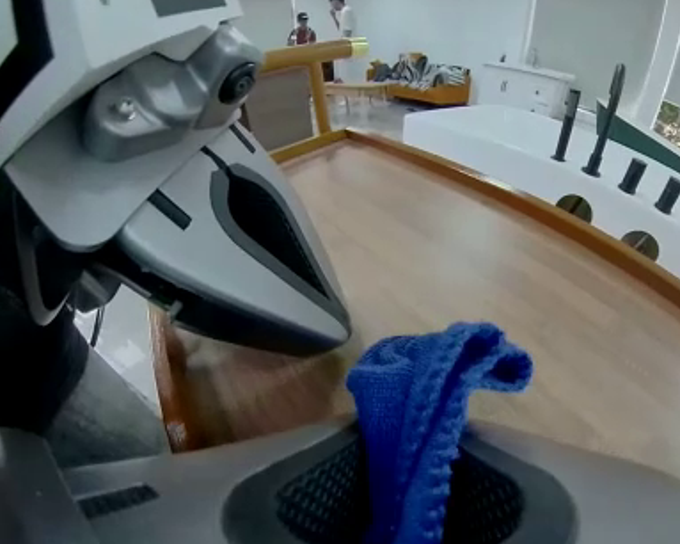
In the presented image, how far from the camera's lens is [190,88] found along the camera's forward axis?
0.078 meters

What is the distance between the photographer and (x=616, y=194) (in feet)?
1.386

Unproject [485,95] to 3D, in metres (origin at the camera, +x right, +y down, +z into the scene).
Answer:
(1.689, -2.255, 2.695)

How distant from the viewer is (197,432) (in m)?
0.126

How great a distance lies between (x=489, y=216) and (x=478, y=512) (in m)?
0.210

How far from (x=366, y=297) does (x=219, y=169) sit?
0.353 ft

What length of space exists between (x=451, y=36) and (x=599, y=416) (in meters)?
4.641

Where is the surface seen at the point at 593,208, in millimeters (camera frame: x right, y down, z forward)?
(636, -175, 490)

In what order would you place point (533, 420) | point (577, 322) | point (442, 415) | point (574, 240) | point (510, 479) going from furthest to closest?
point (574, 240), point (577, 322), point (533, 420), point (442, 415), point (510, 479)

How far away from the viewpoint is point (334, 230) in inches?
8.92

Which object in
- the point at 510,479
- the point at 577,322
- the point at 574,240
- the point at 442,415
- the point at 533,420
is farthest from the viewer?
the point at 574,240

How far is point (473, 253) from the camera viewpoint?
0.176 m

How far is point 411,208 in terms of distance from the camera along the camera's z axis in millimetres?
228

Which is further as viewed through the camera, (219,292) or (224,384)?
(224,384)

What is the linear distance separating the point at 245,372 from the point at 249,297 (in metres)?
0.077

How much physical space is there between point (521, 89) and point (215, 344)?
3.628 metres

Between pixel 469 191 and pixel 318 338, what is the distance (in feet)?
0.679

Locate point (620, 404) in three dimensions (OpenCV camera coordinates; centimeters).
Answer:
(13.6, 6.7, 7.9)

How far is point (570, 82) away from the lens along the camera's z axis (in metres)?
2.027

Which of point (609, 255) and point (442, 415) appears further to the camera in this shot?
point (609, 255)

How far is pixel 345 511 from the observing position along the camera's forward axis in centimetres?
7.0

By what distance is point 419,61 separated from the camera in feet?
10.991

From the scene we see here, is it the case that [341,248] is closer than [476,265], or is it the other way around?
[476,265]
